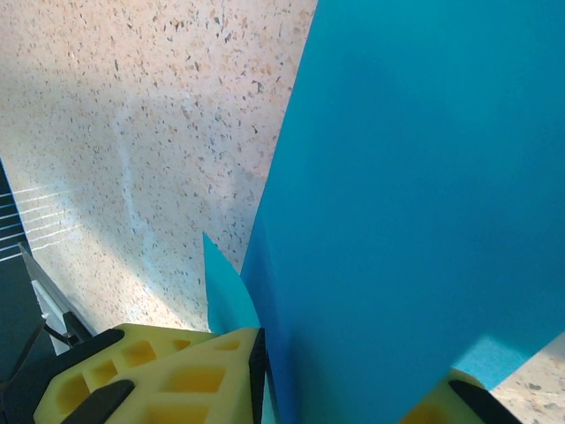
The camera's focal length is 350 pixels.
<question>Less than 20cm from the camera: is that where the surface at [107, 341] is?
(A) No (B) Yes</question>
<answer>B</answer>
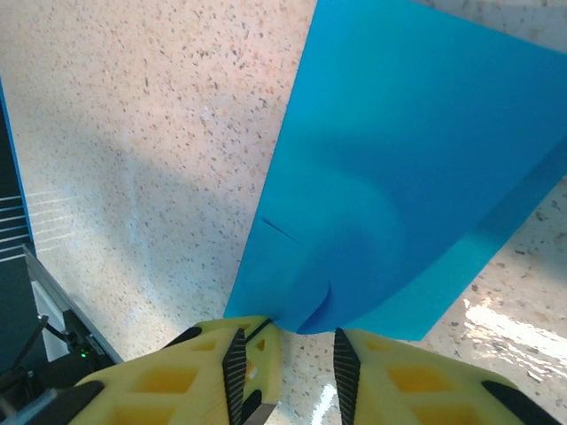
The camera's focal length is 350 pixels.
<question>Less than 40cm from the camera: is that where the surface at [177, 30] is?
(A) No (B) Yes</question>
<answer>B</answer>
